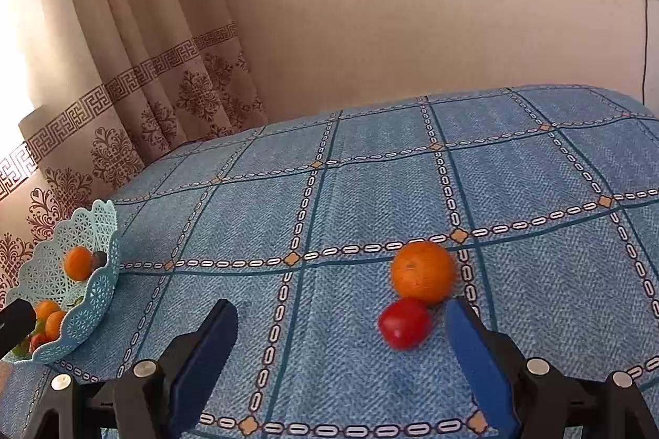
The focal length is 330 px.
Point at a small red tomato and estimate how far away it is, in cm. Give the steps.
Pixel: (403, 323)
Endpoints: (383, 337), (427, 310)
Apparent size = √((427 - 383)² + (337 - 310)²) = 52 px
Real size ≈ 2.7 cm
Distance from the camera = focal length · real size / apparent size = 330 · 2.7 / 52 = 17.1 cm
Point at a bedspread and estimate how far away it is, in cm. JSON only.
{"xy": [596, 242], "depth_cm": 17.4}
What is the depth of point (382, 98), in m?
1.037
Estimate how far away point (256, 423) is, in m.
0.153
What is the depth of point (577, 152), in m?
0.242
